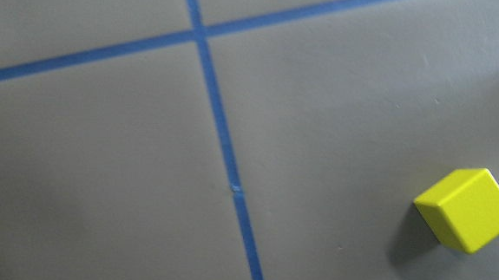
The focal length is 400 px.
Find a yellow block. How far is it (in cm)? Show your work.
Location: (465, 209)
Edges: (444, 178), (489, 241)
Apparent size = √((489 − 444)² + (241 − 178)²) = 77 px
True size ≈ 6.4 cm
Distance = focal length × true size / apparent size = 400 × 6.4 / 77 = 33.2 cm
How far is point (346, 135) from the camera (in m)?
0.353
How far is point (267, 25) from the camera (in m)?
0.347
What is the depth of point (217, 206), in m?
0.346
